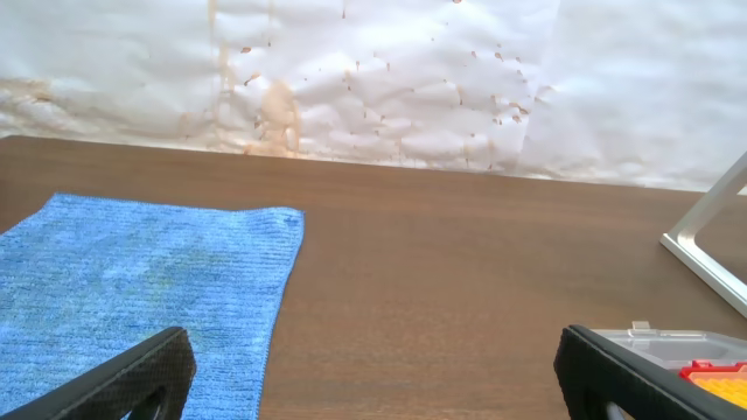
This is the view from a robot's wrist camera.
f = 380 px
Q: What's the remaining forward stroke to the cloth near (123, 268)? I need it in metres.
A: 0.206 metres
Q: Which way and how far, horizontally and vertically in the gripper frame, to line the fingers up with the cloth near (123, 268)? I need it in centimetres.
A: 24.3 centimetres to the left and 13.2 centimetres down
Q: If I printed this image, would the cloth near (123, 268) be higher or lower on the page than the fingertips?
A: higher
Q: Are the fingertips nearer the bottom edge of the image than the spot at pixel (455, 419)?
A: no
